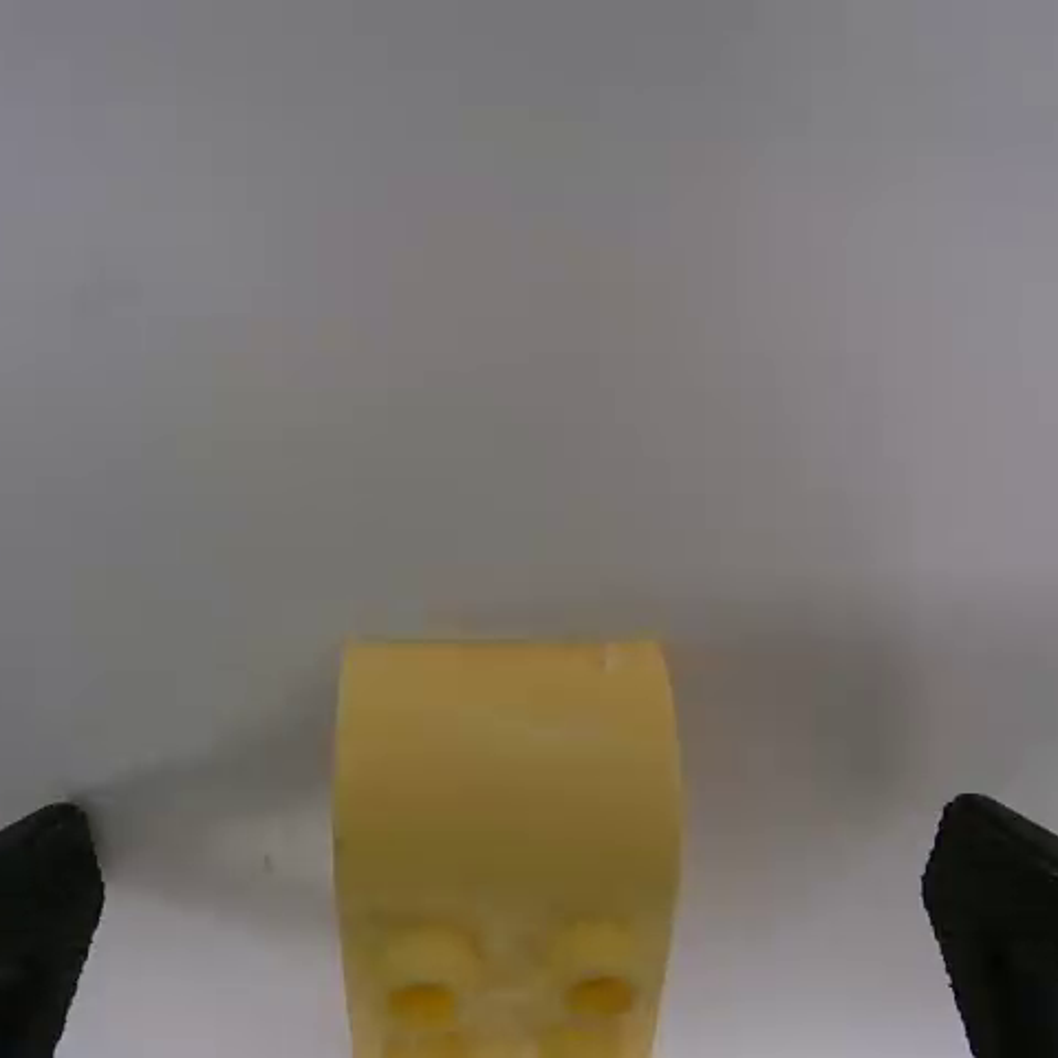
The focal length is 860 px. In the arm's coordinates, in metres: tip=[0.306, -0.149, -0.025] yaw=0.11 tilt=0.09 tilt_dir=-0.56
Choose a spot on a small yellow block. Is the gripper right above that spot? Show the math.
Small yellow block: pixel (505, 763)
Spot straight below the gripper: (517, 849)
Error right in the picture ≈ -0.002 m
Error up in the picture ≈ 0.019 m
Picture right, in the arm's axes = (cos(yaw), sin(yaw)) = (cos(0.11), sin(0.11)) = (0.994, 0.110)
Picture up, in the arm's axes = (-sin(yaw), cos(yaw)) = (-0.110, 0.994)
Move = error right × picture right + error up × picture up = -0.002 × (0.994, 0.110) + 0.019 × (-0.110, 0.994) = (-0.004, 0.019) m
Goal = tip + move = (0.306, -0.149) + (-0.004, 0.019) = (0.302, -0.130) m
Length of the move = √((-0.004)² + 0.019²) = 0.019 m
Lined up (within 0.02 m)? 0.019 < 0.02, so yes
